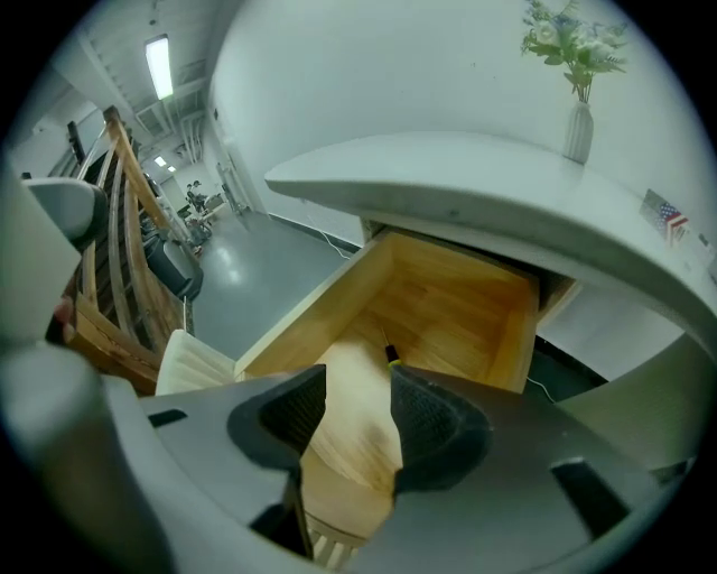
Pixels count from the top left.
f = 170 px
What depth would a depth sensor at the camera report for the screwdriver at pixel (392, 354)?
about 8.6 inches

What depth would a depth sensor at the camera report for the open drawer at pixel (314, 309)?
about 7.5 inches

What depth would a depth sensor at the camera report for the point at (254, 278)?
about 54.2 inches

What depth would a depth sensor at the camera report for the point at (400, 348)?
about 8.9 inches

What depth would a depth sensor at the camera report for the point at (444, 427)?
about 2.4 inches

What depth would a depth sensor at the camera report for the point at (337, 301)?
about 8.6 inches

